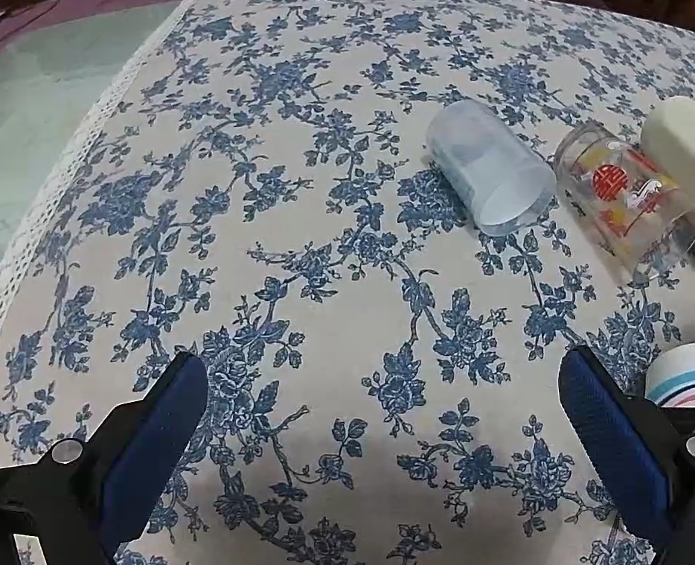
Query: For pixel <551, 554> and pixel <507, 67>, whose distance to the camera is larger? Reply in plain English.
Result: Pixel <507, 67>, it's more distant.
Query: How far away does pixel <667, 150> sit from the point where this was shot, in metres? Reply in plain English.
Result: I'd say 0.277 m.
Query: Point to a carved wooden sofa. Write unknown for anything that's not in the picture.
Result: unknown
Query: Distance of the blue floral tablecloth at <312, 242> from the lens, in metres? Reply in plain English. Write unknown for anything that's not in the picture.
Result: Estimated at 0.289 m.
